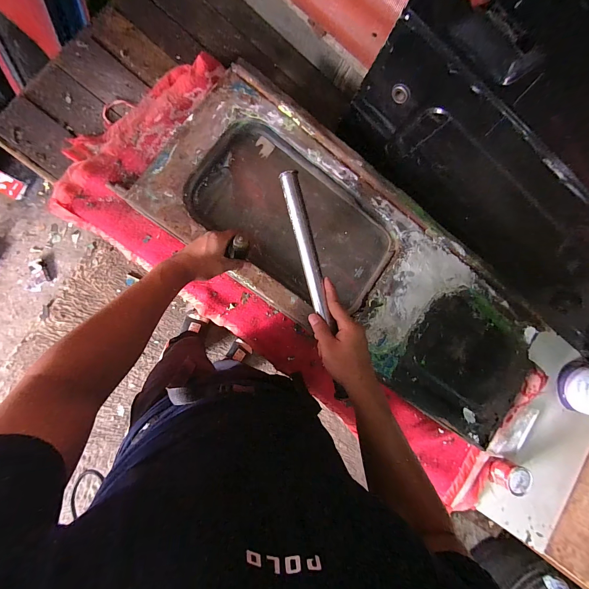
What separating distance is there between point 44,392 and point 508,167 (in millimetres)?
754

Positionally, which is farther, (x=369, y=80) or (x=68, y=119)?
(x=68, y=119)

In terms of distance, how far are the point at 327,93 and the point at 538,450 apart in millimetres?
1143

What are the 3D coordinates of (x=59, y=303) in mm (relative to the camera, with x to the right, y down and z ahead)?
(-947, 38, 1167)

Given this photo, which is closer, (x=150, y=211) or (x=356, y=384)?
(x=356, y=384)

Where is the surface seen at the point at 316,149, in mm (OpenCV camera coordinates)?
(50, -322, 643)

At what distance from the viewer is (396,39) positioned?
462mm

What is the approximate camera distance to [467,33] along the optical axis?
1.353 feet

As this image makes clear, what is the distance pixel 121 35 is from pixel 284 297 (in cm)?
69.1

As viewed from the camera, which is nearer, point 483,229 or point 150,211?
point 150,211

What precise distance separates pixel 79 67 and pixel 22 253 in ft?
3.158

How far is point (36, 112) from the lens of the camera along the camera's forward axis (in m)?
0.610

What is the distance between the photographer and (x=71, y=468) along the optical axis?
0.273 metres

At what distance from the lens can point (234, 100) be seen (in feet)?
1.991

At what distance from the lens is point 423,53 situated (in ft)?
1.515

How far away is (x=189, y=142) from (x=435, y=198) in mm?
560

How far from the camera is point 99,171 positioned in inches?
24.06

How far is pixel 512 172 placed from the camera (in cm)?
53.8

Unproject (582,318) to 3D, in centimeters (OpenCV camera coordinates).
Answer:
(80.4, 6.8, 81.1)

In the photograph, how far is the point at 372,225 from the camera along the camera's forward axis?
684 millimetres

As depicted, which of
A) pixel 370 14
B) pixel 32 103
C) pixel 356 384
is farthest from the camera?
pixel 32 103

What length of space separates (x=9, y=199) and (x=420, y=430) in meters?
1.742

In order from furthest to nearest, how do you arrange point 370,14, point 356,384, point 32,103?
point 32,103 → point 370,14 → point 356,384
